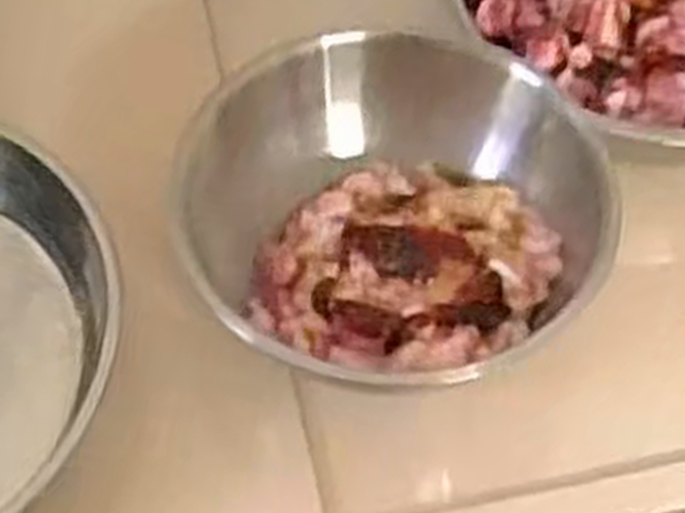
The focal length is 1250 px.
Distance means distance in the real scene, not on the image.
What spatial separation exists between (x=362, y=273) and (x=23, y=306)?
0.18 m

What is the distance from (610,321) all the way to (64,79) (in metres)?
0.41

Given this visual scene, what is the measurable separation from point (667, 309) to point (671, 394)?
0.184 feet

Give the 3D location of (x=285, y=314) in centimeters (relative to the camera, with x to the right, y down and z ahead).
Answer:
(-2.9, 2.9, 63.7)

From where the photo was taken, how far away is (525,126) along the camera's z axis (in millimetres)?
649

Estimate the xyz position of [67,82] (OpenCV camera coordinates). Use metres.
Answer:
(-0.190, -0.121, 0.858)

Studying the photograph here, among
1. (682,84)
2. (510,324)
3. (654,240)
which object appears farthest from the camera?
(654,240)

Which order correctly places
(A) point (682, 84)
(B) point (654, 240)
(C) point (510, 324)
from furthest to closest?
1. (B) point (654, 240)
2. (A) point (682, 84)
3. (C) point (510, 324)

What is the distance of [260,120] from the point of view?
0.64 metres

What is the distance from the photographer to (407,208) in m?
0.65

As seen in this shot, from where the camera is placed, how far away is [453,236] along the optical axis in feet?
2.09

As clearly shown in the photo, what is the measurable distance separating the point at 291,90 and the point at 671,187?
309mm

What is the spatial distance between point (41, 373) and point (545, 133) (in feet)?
0.95

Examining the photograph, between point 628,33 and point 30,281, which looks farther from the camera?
point 628,33

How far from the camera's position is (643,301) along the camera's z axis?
0.84 meters

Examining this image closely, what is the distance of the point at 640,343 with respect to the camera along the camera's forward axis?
0.84m

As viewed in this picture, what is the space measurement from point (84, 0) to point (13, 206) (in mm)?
271

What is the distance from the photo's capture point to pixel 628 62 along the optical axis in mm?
732

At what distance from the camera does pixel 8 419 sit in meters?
0.63

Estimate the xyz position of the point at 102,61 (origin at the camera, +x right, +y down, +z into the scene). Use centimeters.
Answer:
(-16.9, -13.7, 86.8)

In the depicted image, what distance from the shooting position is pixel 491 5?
0.78 meters

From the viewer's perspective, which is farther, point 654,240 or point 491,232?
point 654,240

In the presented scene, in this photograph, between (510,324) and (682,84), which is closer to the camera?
(510,324)
